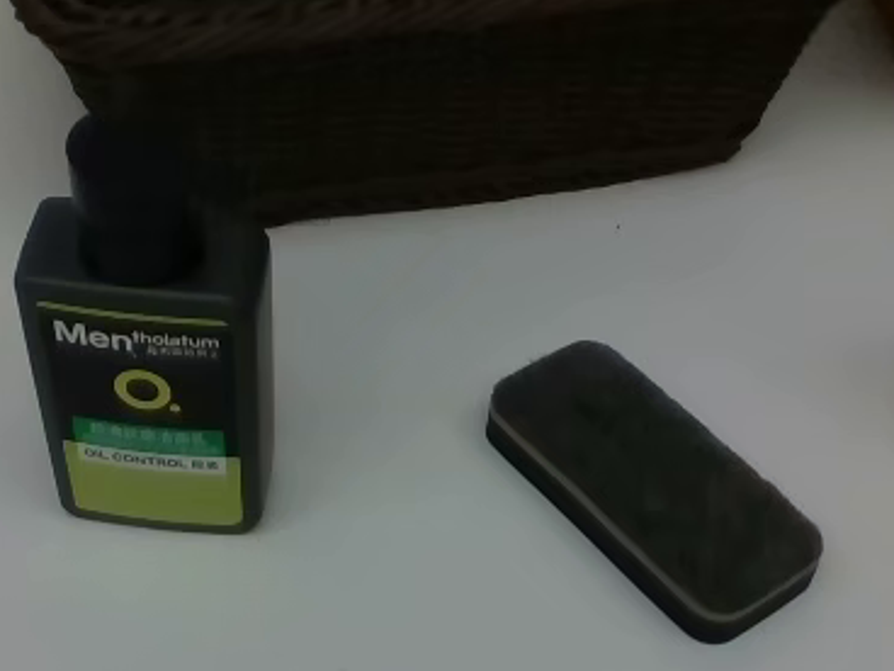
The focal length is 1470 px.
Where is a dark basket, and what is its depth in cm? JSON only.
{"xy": [363, 71], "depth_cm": 49.5}
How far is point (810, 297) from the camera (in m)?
0.54
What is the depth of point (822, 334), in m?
0.53
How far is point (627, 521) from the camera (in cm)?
45.2
